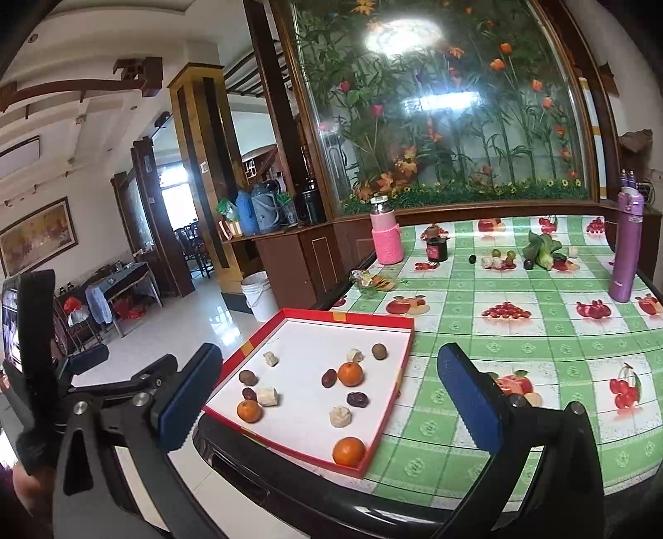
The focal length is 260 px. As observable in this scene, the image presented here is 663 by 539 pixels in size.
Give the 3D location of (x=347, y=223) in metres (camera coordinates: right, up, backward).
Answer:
(0.119, 0.324, -1.636)

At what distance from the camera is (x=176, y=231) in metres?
3.825

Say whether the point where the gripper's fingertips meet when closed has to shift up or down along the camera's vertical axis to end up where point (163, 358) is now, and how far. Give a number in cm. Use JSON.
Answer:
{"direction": "down", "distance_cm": 2.9}

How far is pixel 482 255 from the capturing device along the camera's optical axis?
1.969ft

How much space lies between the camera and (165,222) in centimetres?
312.1

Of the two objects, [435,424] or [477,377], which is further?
[435,424]

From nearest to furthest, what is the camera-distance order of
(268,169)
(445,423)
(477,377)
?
(477,377) < (445,423) < (268,169)

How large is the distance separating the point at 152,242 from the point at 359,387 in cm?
425.1

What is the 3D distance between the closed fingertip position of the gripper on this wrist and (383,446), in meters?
0.188

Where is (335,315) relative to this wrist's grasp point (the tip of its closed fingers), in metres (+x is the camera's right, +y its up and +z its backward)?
(0.010, -0.039, -0.326)

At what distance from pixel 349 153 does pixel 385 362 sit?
4.842ft

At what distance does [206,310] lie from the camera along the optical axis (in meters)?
2.665

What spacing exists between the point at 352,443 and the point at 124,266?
436.4cm

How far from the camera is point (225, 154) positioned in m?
2.022

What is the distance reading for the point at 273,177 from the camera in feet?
6.844

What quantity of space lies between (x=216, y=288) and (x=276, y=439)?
3.423 metres

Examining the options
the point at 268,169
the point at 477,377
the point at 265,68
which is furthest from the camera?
the point at 268,169

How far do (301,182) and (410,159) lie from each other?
0.792 meters

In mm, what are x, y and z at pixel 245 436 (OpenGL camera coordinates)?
(-105, -204, -259)

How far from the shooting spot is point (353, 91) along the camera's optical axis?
4.257 feet

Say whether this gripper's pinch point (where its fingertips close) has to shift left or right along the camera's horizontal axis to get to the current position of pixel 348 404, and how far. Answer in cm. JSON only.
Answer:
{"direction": "right", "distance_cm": 2.4}

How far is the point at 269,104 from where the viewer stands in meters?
1.492

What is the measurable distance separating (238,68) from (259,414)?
3.753m

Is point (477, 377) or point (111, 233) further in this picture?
point (111, 233)

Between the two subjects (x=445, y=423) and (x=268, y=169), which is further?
(x=268, y=169)

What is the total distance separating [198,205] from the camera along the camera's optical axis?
2.149 metres

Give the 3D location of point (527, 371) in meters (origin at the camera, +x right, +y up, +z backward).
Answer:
(0.260, -0.128, -0.241)
